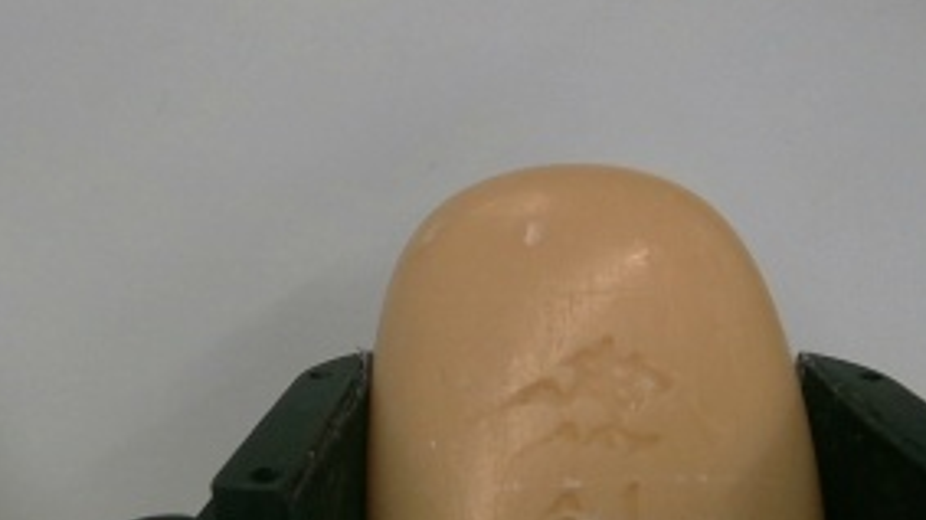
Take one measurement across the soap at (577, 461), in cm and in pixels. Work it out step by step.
Physical span ~ 5.2 cm
Opposite edges: (371, 461), (813, 461)
Span in pixels = 813 - 371 = 442 px
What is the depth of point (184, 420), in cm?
16.2
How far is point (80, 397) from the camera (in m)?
0.164
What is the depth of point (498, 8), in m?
0.220
